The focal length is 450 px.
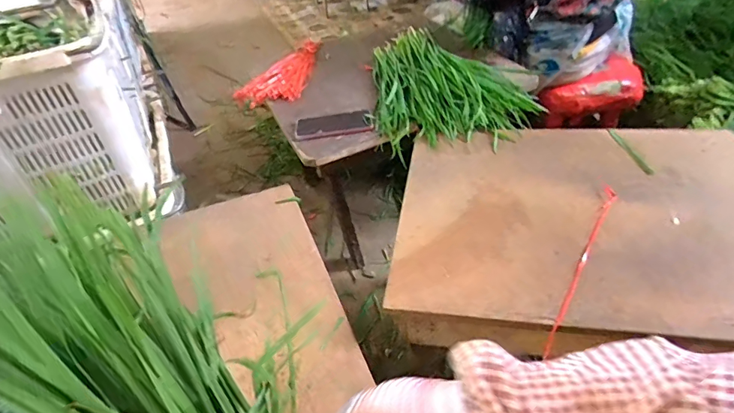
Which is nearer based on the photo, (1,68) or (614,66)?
(1,68)

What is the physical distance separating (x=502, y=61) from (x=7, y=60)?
1030mm

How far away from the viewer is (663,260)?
65.8 cm

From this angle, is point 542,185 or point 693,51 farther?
point 693,51

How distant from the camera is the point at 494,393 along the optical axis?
12.02 inches

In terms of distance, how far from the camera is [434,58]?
3.514 ft

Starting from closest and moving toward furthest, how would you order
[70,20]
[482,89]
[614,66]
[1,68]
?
1. [1,68]
2. [70,20]
3. [482,89]
4. [614,66]

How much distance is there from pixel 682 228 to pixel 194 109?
1.692 metres

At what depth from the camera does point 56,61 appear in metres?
0.693

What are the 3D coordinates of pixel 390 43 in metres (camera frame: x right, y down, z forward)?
(0.064, -0.442, 1.230)

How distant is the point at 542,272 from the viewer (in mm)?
641

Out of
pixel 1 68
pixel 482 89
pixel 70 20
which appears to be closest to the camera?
pixel 1 68

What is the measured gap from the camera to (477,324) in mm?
609

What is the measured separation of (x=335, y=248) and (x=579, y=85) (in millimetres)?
832

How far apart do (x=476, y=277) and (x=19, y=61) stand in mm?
741

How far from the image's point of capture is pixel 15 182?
782 millimetres

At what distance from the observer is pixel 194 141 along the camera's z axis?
182.1cm

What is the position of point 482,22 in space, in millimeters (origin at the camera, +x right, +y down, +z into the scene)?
(308, -491, 1209)

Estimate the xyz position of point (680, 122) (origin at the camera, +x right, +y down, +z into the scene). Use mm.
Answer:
(997, -269, 1438)

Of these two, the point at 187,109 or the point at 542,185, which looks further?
the point at 187,109

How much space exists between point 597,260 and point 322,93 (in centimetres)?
73.0

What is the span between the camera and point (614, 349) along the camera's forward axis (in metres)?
0.341

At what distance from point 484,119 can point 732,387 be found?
72.3 cm
